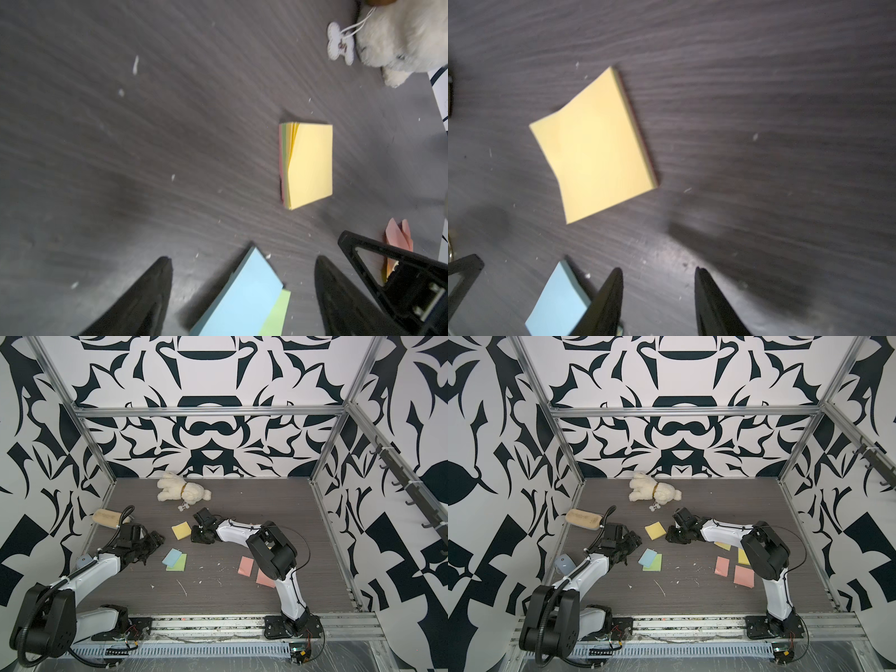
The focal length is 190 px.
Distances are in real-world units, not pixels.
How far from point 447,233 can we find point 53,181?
0.984 m

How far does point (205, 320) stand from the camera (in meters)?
0.133

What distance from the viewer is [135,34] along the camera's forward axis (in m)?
0.111

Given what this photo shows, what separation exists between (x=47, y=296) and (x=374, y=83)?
388mm

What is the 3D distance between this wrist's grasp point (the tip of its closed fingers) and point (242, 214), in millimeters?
61

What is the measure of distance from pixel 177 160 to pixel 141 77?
1.99 inches

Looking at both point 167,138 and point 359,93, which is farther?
point 359,93

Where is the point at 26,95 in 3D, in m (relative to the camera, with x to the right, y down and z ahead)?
(-0.090, -0.031, 0.093)

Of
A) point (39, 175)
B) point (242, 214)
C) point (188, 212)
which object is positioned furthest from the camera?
point (242, 214)

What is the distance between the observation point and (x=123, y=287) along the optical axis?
0.118 meters

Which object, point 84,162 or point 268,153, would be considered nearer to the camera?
point 84,162

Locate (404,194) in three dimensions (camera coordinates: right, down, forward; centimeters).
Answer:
(35.4, 4.9, 34.2)

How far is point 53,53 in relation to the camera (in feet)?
0.315

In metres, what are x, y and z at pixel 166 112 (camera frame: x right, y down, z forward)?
(-0.036, -0.033, 0.122)

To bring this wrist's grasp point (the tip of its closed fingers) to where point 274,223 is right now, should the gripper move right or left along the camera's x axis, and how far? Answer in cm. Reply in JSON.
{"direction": "right", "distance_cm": 4.1}

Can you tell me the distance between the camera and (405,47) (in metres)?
0.180

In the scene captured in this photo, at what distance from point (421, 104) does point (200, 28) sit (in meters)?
0.500

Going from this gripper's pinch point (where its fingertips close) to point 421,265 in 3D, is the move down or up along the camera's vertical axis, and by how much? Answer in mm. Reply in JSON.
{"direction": "down", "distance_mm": 25}

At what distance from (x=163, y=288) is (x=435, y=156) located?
27.08 inches

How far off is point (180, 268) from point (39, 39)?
139 mm

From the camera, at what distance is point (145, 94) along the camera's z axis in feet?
0.380

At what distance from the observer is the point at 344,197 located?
0.233m

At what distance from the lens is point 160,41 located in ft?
0.385

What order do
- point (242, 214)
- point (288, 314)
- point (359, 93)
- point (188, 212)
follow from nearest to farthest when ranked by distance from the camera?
point (188, 212)
point (242, 214)
point (288, 314)
point (359, 93)

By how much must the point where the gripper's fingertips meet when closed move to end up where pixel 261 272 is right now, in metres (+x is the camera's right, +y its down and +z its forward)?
(0.023, 0.034, 0.061)

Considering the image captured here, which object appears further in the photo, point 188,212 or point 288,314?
point 288,314

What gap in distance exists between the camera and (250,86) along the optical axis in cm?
15.1
